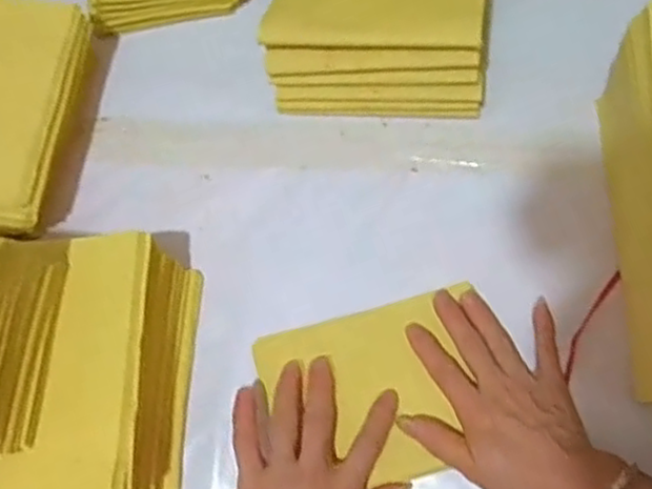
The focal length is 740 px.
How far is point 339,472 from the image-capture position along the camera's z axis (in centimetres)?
48.1

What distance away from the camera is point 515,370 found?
49.7cm

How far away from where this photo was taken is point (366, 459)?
0.49 metres

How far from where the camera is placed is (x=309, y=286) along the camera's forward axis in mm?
572

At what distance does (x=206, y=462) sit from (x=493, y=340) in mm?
217

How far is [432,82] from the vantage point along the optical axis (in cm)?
53.4

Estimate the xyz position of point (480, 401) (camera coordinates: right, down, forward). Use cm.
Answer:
(10.2, 10.2, 48.9)

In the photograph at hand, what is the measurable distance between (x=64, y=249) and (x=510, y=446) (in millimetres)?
314

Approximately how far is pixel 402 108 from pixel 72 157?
0.876 ft

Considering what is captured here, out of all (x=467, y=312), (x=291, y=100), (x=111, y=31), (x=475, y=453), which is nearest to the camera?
(x=475, y=453)

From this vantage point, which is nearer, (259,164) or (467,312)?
(467,312)

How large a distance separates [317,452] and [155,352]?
128mm

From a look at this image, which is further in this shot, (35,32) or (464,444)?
(35,32)

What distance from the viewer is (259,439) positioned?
0.49 metres

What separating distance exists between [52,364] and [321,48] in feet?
0.91

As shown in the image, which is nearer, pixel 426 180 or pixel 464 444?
pixel 464 444

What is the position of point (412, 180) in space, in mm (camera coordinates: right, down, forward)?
(68, -50, 569)

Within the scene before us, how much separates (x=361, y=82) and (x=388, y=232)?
116mm

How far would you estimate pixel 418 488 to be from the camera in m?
0.51

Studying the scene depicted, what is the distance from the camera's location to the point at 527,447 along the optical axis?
1.510 feet

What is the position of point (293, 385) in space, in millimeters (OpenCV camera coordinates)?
(-20, 94, 521)

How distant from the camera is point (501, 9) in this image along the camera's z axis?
59.2 cm

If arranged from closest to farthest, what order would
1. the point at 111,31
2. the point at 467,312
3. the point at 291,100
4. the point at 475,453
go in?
the point at 475,453, the point at 467,312, the point at 291,100, the point at 111,31
